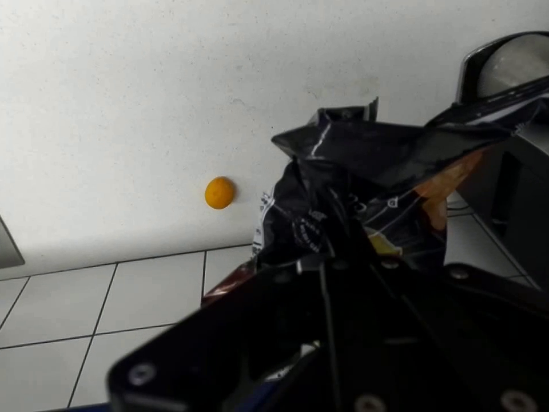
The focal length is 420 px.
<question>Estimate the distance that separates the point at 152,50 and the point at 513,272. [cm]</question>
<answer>approx 77.6 centimeters</answer>
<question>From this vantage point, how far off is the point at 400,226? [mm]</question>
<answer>171 millimeters from the camera.</answer>
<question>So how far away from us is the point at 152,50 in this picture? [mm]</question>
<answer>The point at 152,50 sits about 699 millimeters away.</answer>
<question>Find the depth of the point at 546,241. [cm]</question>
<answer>Depth: 59.2 centimeters.</answer>
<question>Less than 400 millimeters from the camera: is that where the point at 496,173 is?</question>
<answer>No</answer>
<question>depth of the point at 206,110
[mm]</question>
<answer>It's 765 millimeters away.</answer>
